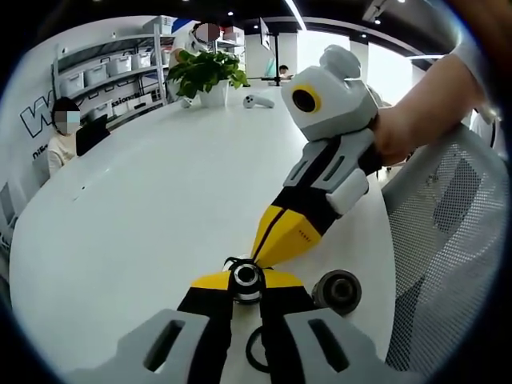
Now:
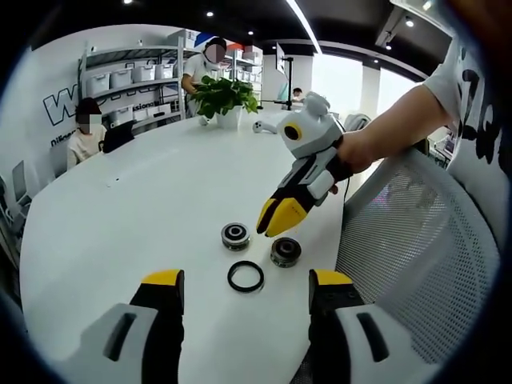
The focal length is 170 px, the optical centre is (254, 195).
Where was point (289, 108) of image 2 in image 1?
[278, 84]
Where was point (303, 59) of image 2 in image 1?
[287, 37]
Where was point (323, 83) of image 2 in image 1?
[310, 59]
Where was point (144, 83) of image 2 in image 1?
[121, 75]
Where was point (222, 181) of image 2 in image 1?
[213, 173]
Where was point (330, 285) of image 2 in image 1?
on the gripper
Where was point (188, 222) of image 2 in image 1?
[166, 252]
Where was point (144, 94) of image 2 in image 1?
[123, 87]
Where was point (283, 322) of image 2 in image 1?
out of view
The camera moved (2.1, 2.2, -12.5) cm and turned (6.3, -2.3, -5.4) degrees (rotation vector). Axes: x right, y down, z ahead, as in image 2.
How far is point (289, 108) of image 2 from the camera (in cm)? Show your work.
Match in image 1: (278, 84)
Lens distortion: too large to triangulate
Depth by eye ≈ 195.6 cm
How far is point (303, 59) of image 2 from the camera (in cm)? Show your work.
Match in image 1: (287, 37)
Lens distortion: too large to triangulate
Depth by eye ≈ 368.3 cm
